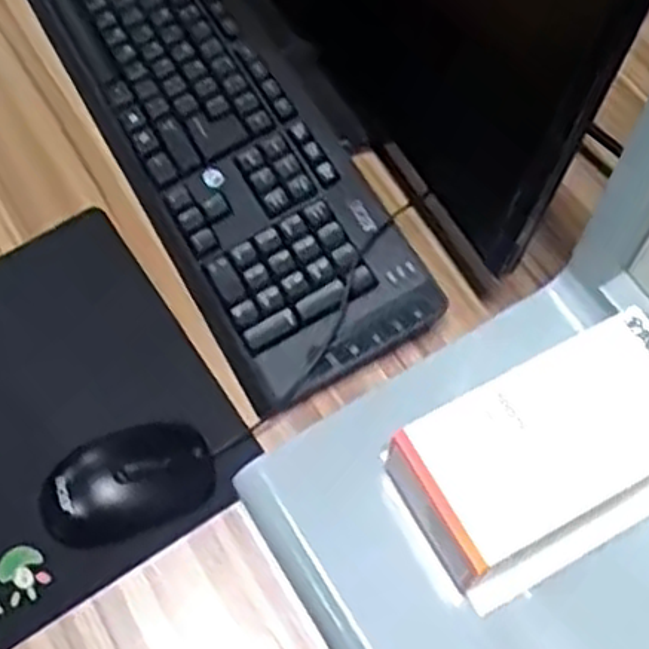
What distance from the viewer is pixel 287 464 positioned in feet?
1.902

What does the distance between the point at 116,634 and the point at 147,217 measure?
28.7cm

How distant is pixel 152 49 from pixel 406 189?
233 millimetres

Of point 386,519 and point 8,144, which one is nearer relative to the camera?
point 386,519

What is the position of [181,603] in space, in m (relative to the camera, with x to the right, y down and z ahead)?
(-0.090, 0.175, 0.624)

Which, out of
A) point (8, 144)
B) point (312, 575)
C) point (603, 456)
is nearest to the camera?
point (603, 456)

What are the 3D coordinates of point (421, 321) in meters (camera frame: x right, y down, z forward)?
(0.063, -0.002, 0.651)

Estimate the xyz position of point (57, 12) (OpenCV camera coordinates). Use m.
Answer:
(-0.219, -0.256, 0.789)

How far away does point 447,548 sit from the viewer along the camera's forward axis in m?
0.510

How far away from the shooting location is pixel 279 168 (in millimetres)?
690

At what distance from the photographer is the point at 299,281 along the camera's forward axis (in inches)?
25.87

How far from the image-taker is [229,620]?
2.069 ft

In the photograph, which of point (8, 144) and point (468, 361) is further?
point (8, 144)

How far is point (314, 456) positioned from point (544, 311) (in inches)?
6.63

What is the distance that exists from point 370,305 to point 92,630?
0.268 metres

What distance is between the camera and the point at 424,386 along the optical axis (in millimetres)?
595

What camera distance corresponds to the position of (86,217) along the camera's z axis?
70.2 cm

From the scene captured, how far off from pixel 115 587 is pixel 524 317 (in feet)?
0.994

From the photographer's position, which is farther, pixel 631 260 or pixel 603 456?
pixel 631 260

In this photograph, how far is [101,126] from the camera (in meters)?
0.742

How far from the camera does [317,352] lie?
644 millimetres

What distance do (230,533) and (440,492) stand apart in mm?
179

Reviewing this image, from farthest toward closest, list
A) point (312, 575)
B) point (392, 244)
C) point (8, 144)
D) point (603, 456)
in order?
point (8, 144), point (392, 244), point (312, 575), point (603, 456)
